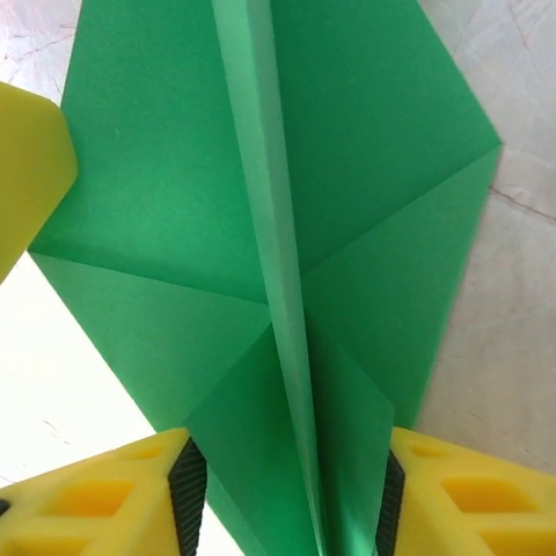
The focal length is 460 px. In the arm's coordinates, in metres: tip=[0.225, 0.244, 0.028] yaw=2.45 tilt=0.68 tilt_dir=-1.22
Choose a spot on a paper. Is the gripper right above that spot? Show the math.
Paper: at (188, 271)
Where the gripper would land: (284, 451)
Offset right in the picture: about -0.020 m
Offset up in the picture: about 0.037 m
Picture right, in the arm's axes = (cos(yaw), sin(yaw)) = (cos(2.45), sin(2.45)) = (-0.770, 0.638)
Picture up, in the arm's axes = (-sin(yaw), cos(yaw)) = (-0.638, -0.770)
Move = offset right * picture right + offset up * picture up = -0.020 * (-0.770, 0.638) + 0.037 * (-0.638, -0.770) = (-0.008, -0.041) m
Target = tip + move = (0.225, 0.244) + (-0.008, -0.041) = (0.217, 0.203) m
Distance to move = sqrt((-0.008)^2 + (-0.041)^2) = 0.042 m
Lined up (within 0.02 m)? 0.042 >= 0.02, so no
